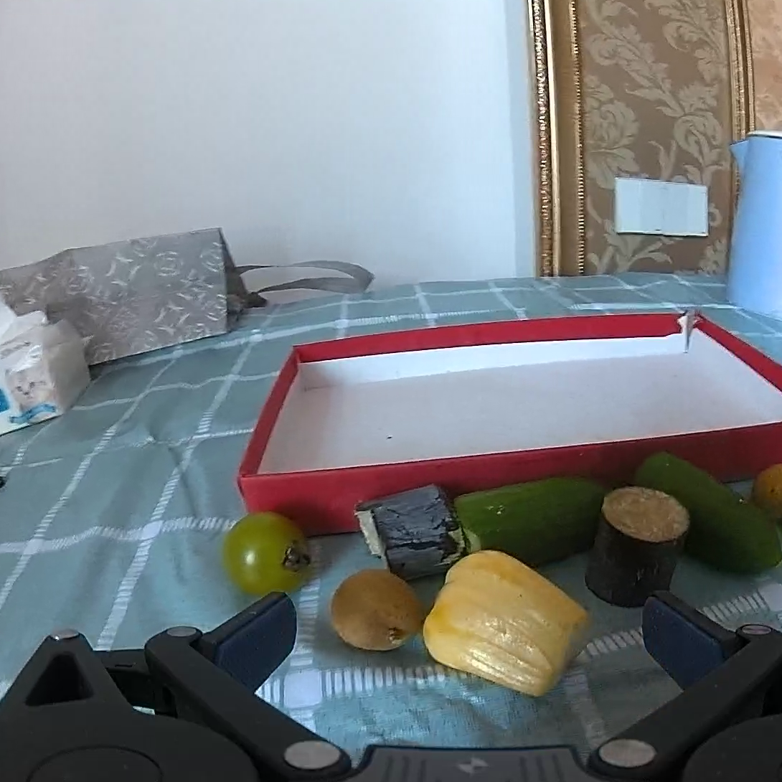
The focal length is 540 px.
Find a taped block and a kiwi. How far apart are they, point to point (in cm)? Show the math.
Taped block: at (416, 539), depth ~ 19.5 cm
Kiwi: at (377, 610), depth ~ 16.9 cm
Offset across the image ~ 2.3 cm
Depth offset = 19.5 - 16.9 = 2.6 cm
Straight-line distance = sqrt(offset across the image**2 + depth offset**2) = sqrt(2.3**2 + 2.6**2) = 3.5 cm
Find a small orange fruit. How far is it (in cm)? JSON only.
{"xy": [776, 486], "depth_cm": 22.3}
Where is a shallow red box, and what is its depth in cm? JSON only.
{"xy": [534, 460], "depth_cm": 22.4}
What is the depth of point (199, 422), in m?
0.345
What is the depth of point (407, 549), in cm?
19.5
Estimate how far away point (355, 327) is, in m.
0.512
